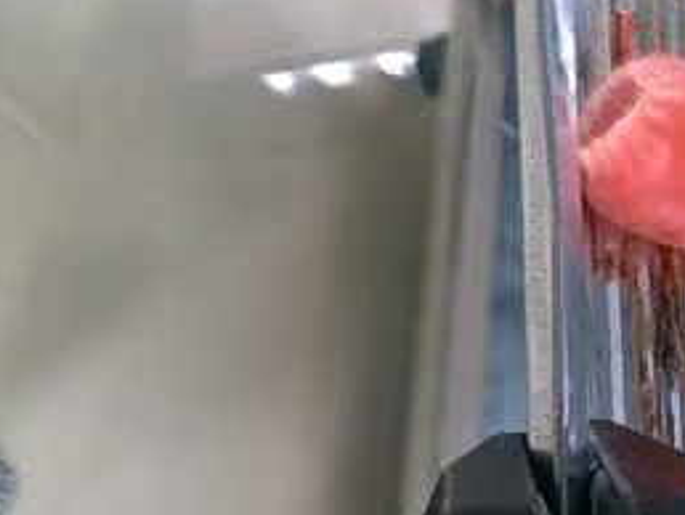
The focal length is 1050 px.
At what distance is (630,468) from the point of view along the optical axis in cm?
7.7

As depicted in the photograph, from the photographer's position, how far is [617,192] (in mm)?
114

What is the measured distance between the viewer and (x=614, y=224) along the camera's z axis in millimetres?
117

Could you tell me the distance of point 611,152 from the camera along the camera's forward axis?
0.366 ft

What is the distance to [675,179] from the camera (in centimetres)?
11.3
